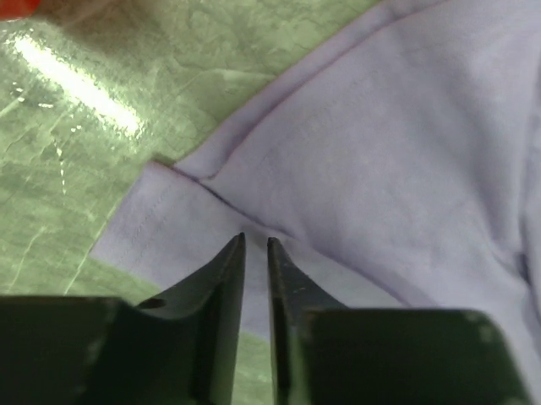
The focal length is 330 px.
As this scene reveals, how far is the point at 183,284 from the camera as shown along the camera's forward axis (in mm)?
91

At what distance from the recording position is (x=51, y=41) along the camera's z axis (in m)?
0.12

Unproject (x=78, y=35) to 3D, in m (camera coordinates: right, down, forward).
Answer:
(-0.068, -0.060, 0.116)

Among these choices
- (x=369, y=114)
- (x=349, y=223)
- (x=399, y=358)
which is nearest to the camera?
(x=399, y=358)

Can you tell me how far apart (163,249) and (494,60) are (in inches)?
6.82

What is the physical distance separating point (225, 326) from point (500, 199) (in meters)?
0.17

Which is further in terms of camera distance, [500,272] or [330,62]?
[500,272]

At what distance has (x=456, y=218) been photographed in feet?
0.59

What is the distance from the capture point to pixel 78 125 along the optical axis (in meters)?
0.13

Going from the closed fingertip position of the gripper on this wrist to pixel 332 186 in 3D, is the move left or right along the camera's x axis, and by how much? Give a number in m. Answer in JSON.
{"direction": "right", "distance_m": 0.036}

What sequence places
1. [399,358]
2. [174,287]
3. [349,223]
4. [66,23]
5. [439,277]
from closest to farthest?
[399,358], [174,287], [66,23], [349,223], [439,277]

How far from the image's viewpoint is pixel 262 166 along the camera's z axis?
149 millimetres

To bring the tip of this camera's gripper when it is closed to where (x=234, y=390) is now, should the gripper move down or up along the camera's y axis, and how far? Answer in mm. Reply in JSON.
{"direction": "down", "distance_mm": 106}

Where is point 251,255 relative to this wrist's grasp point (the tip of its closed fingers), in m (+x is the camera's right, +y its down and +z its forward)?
(-0.003, 0.008, 0.020)

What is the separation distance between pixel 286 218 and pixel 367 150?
5.0 cm

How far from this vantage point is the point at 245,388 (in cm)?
22.0

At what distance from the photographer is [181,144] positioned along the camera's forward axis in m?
0.14

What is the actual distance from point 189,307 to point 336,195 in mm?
107

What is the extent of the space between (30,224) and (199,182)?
0.250 feet

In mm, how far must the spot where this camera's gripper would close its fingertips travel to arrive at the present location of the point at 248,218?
16

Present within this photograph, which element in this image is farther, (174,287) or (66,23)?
(66,23)

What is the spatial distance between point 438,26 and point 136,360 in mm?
155

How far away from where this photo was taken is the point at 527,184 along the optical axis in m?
0.18

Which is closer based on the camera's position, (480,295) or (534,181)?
(534,181)

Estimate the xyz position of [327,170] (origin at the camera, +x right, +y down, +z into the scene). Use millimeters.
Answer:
(27, -16, 155)

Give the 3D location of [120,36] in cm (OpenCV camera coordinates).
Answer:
(-5.4, -6.1, 11.8)

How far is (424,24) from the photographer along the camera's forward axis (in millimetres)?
132
